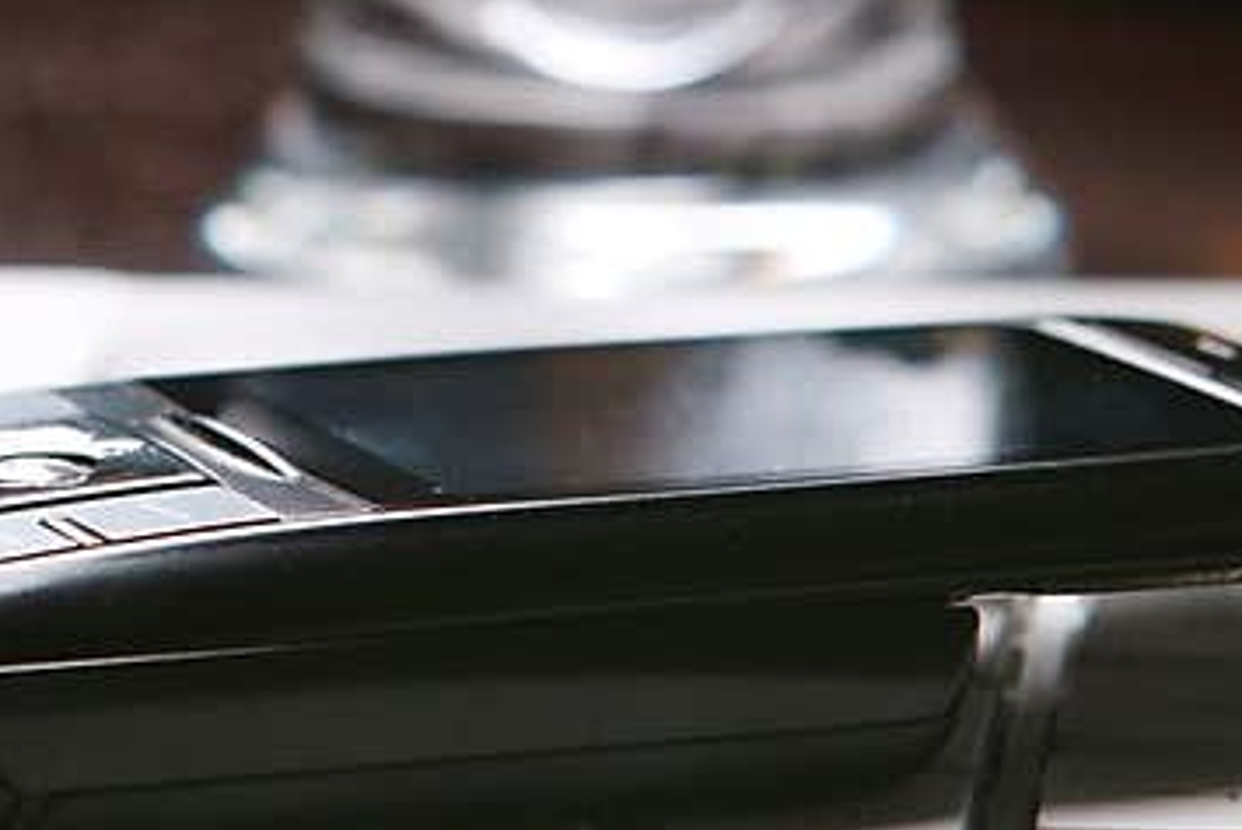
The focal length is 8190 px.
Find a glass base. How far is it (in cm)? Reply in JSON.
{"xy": [638, 218], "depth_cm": 58.4}
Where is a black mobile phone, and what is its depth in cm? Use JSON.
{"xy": [152, 611], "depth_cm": 43.0}
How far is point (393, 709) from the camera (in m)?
0.431
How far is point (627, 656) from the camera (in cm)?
43.5
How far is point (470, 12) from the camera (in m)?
0.595
